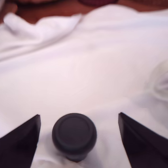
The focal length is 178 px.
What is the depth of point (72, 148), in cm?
13.6
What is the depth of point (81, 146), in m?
0.136
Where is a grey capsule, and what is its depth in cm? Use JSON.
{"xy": [74, 136], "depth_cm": 14.2}
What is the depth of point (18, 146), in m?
0.094
